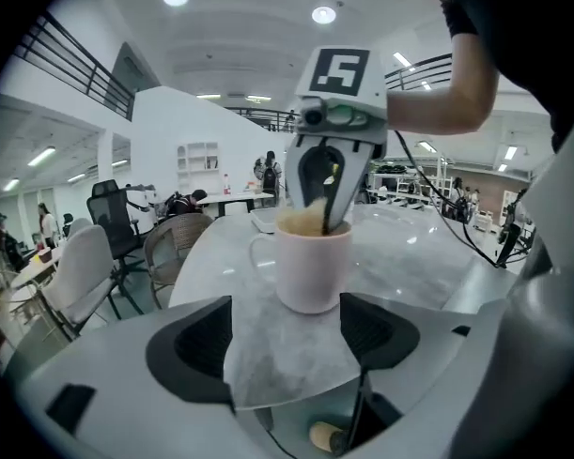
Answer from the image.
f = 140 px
Not the pixel distance, the real one: how far is the spot at x=206, y=114 from the cup near x=310, y=266 in mm?
=> It's about 3961 mm.
Verify: the spot at x=386, y=293 has smaller depth from the camera than the cup near x=310, y=266. Write 1 for yes and 0 for no.
=> 0
Which object, the spot at x=206, y=114 or the spot at x=318, y=192, has more distance to the camera?
=> The spot at x=206, y=114 is the more distant one.
Less than 2000 mm between the lens and the spot at x=239, y=190? Write 1 for yes and 0 for no.
=> 0
Could you estimate how far the spot at x=287, y=239 is from the camera in mm?
=> 120 mm, roughly.
